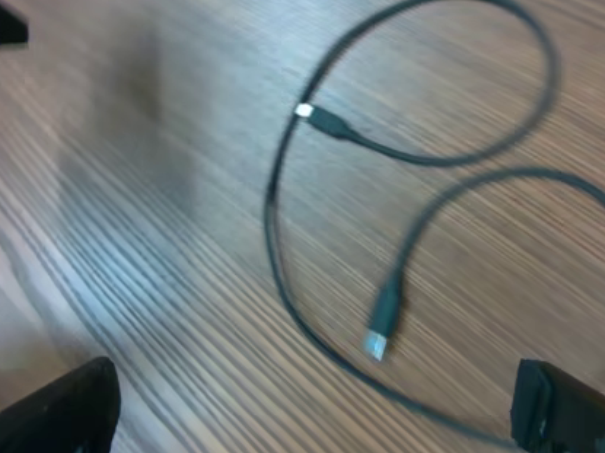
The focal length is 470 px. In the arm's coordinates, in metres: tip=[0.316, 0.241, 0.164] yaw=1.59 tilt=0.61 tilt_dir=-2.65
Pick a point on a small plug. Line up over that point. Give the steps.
Small plug: pixel (319, 117)
Going straight down, the gripper lands at: (422, 306)
Error right in the picture ≈ -0.061 m
Error up in the picture ≈ 0.113 m
Picture right, in the arm's axes = (cos(yaw), sin(yaw)) = (cos(1.59), sin(1.59)) = (-0.019, 1.000)
Picture up, in the arm's axes = (-sin(yaw), cos(yaw)) = (-1.000, -0.019)
Move = error right · picture right + error up · picture up = -0.061 · (-0.019, 1.000) + 0.113 · (-1.000, -0.019) = (-0.112, -0.063) m
Target = tip + move = (0.316, 0.241) + (-0.112, -0.063) = (0.204, 0.178) m
Distance to move = √((-0.112)² + (-0.063)²) = 0.129 m
Lined up before the move (within 0.02 m)? 0.129 ≥ 0.02, so no
